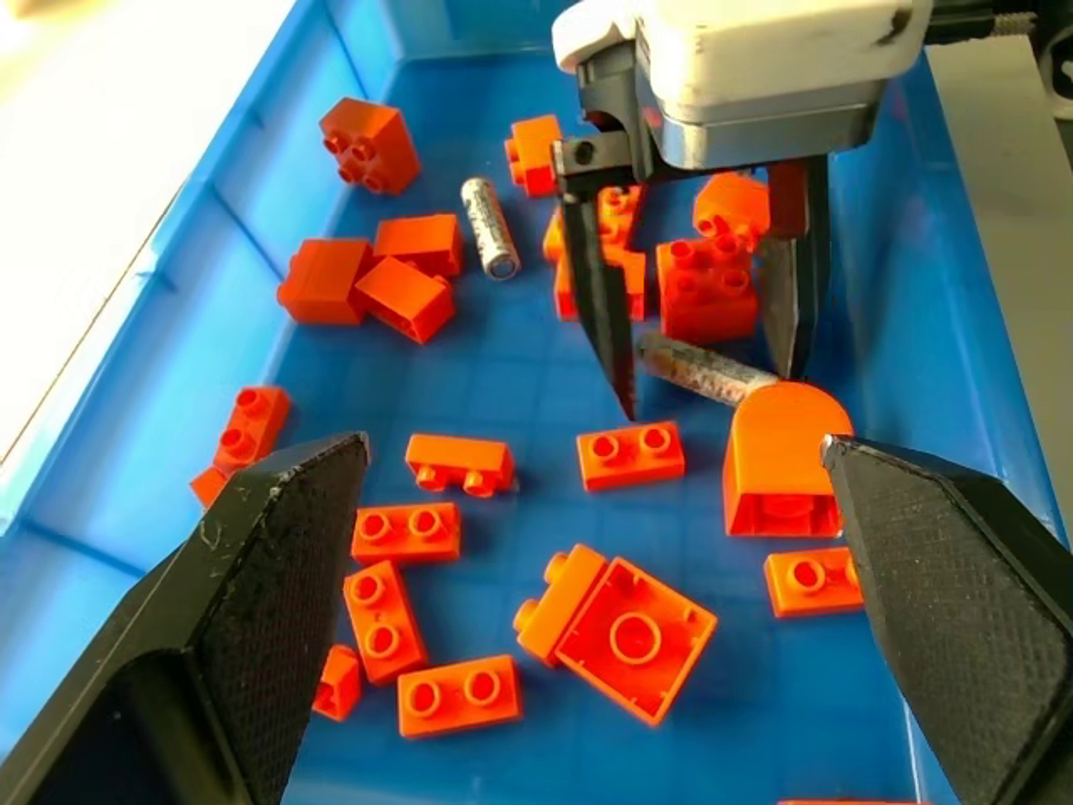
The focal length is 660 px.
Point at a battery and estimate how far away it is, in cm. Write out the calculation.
Location: (704, 371)
Edge pixels: (697, 392), (713, 352)
Size in the image = sqrt((713 - 697)**2 + (392 - 352)**2) = 43 px
Actual size ~ 1.4 cm
Distance from the camera = focal length * actual size / size in the image = 660 * 1.4 / 43 = 21.5 cm
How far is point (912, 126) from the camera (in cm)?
18.0
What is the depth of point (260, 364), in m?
0.23
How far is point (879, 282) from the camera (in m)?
0.20
